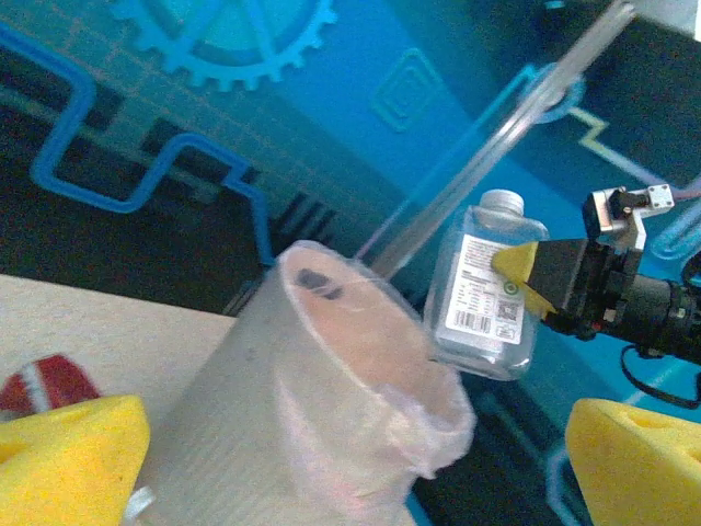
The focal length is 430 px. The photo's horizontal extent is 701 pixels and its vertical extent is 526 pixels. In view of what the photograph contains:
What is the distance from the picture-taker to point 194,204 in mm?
643

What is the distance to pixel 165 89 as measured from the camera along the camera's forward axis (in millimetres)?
517

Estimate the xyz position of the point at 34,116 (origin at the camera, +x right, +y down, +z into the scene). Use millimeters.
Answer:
(-347, -160, 464)

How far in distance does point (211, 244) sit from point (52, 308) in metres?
0.24

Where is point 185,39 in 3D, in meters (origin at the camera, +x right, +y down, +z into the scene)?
(-0.192, -0.259, 0.493)

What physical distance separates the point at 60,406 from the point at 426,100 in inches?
26.79

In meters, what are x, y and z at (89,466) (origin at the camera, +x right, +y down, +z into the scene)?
(-0.046, 0.036, 0.075)

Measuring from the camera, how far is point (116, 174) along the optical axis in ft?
1.81

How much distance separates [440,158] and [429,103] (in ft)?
0.45

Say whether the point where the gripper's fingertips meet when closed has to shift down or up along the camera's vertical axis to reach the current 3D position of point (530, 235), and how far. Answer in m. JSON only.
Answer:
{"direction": "up", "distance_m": 0.058}

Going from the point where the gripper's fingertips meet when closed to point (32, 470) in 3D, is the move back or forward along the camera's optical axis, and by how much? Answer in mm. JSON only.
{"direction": "back", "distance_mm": 31}

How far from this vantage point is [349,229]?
86.5cm

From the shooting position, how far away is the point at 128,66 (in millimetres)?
480

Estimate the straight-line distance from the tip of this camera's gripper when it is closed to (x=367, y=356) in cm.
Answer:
51.0

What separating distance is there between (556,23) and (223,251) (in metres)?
0.74

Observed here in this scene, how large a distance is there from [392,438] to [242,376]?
0.15m

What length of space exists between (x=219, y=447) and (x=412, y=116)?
1.986 feet

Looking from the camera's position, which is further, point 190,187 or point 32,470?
point 190,187

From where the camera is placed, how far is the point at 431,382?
0.53 metres

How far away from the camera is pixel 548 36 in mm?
795

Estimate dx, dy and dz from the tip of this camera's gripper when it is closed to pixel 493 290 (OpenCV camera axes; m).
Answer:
(0.119, -0.010, 0.264)

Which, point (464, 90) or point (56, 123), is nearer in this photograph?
point (56, 123)

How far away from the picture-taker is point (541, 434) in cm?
72.5

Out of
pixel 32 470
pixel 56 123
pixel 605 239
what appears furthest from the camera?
pixel 56 123

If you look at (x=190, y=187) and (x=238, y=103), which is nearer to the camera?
(x=238, y=103)

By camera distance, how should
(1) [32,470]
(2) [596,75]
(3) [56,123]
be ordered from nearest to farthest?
(1) [32,470], (3) [56,123], (2) [596,75]

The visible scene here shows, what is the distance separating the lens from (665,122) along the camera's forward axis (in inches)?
28.93
